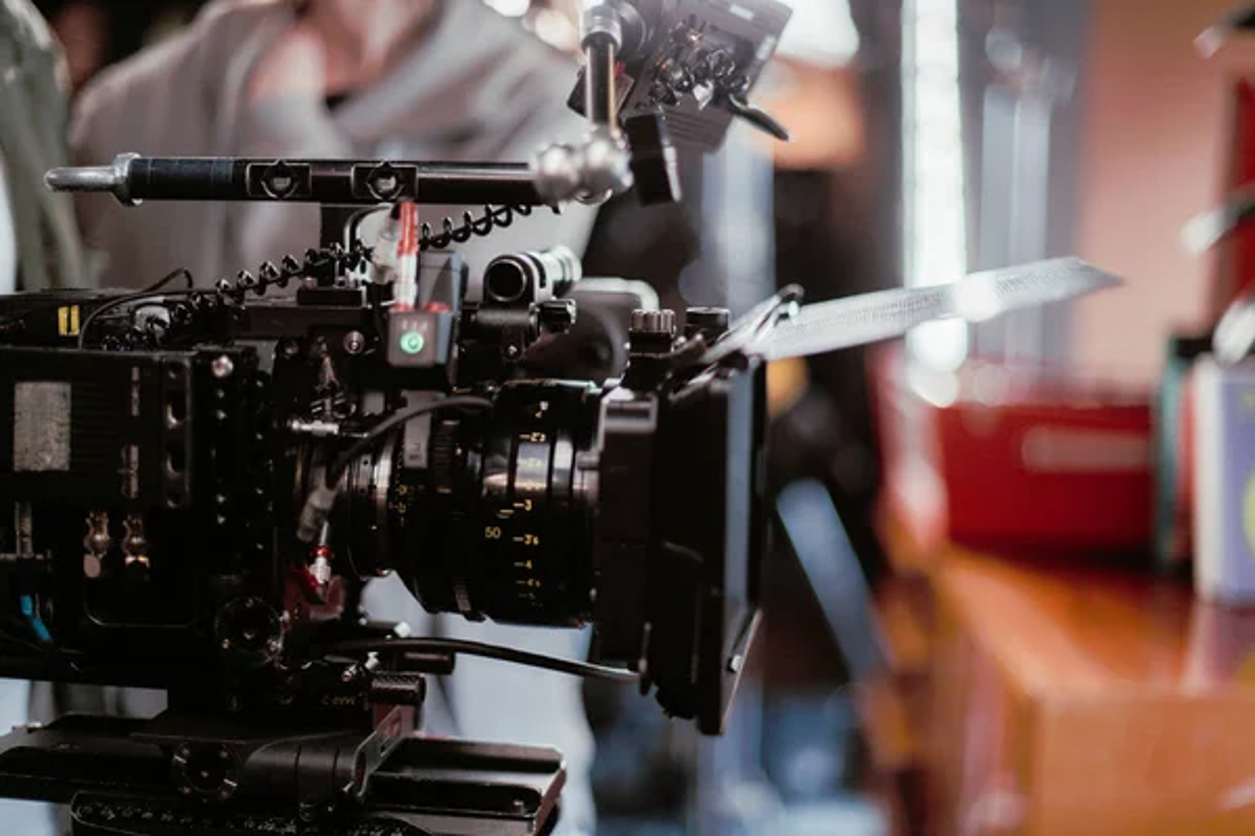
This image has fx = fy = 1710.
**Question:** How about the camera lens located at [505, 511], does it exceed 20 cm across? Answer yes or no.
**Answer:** No.

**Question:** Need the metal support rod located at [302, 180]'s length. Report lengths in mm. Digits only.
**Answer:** 212

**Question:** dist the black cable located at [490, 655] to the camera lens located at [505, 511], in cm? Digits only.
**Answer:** 7.4

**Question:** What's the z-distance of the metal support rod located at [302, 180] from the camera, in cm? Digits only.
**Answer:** 75.0

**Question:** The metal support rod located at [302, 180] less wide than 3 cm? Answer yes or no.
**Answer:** Yes.

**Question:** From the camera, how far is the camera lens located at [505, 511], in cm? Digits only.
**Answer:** 74.9

